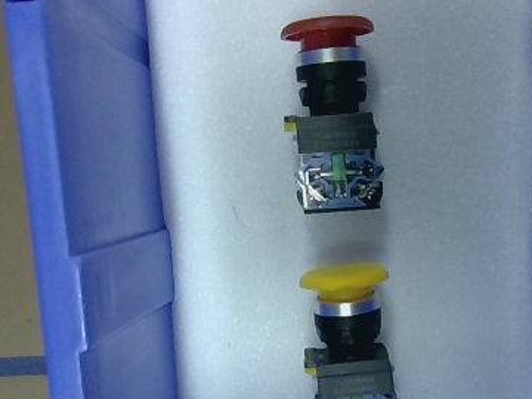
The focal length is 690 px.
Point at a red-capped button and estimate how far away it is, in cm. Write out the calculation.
Position in the image: (328, 31)
Edge pixels: (281, 36), (372, 28)
Size in the image = sqrt((372 - 281)**2 + (36 - 28)**2) = 91 px
Physical size ~ 3.7 cm
Distance = focal length * physical size / size in the image = 690 * 3.7 / 91 = 28.1 cm
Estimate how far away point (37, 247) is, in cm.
20.8
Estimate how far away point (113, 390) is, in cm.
24.0
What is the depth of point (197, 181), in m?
0.31
